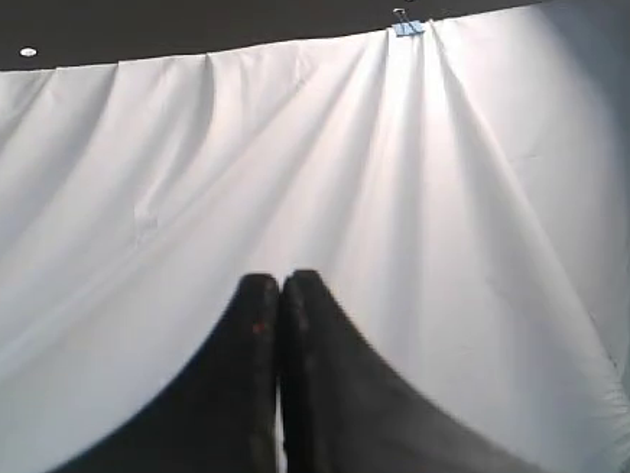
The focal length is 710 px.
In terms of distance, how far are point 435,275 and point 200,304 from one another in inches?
13.89

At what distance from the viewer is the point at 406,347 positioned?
1.05 m

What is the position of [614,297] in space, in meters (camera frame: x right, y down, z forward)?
(0.462, 0.090, 1.155)

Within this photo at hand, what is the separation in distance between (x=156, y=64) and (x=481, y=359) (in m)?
0.68

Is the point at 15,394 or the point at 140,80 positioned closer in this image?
the point at 15,394

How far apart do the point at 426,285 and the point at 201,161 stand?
1.259 ft

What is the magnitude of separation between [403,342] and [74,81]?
0.65 metres

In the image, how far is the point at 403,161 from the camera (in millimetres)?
1133

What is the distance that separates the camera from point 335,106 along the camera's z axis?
1.13m

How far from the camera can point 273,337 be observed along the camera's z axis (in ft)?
0.31

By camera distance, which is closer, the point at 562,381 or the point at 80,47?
the point at 562,381

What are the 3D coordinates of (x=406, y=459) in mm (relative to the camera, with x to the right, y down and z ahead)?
(8, 20, 67)

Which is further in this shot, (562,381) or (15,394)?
(562,381)

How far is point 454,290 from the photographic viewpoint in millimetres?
1093

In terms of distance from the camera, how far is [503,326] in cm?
109.7

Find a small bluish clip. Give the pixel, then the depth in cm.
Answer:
(406, 26), 122.1 cm

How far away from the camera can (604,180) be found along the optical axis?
1.22 meters

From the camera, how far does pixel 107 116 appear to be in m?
1.07
